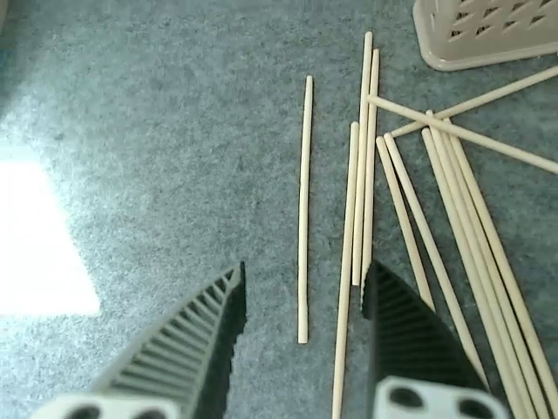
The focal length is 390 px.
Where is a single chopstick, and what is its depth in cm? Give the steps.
Position in the image: (303, 192)
Opposite edges: (302, 343), (307, 76)
Size in pixels = √((307 − 302)² + (343 − 76)²) = 267 px
True size ≈ 19.2 cm
Depth = focal length × true size / size in pixels = 390 × 19.2 / 267 = 28.0 cm
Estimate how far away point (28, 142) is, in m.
0.338
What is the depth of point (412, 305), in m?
0.108
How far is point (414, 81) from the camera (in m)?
0.283
